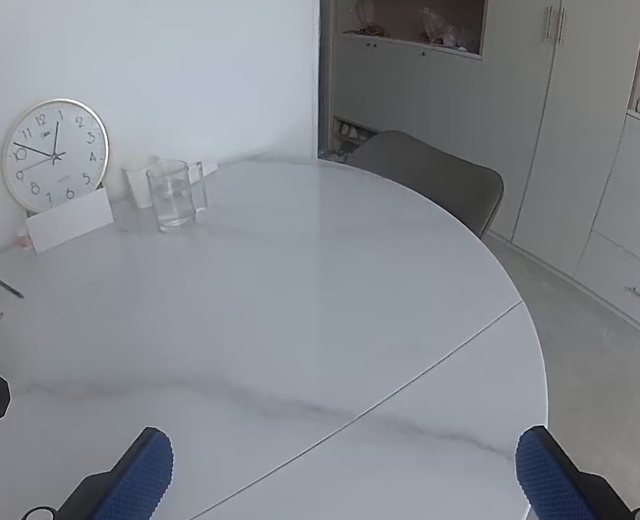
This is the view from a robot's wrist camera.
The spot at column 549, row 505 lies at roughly 7.8 cm from the camera.
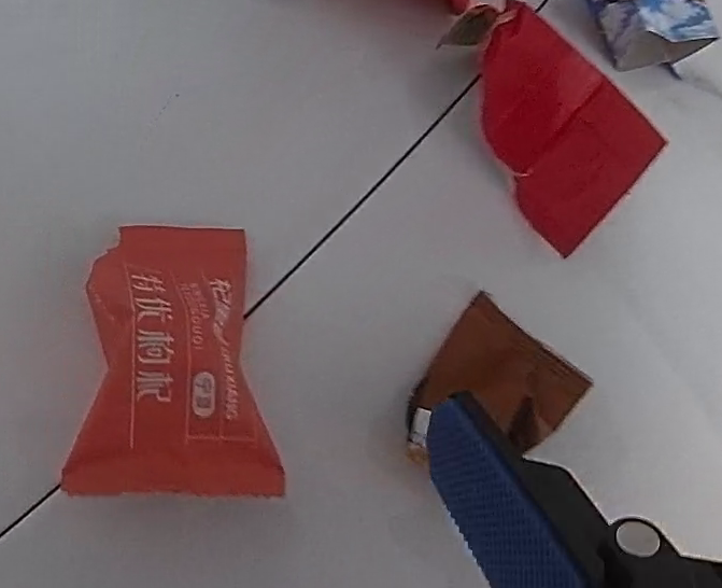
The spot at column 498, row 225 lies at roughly 23.6 cm from the camera.
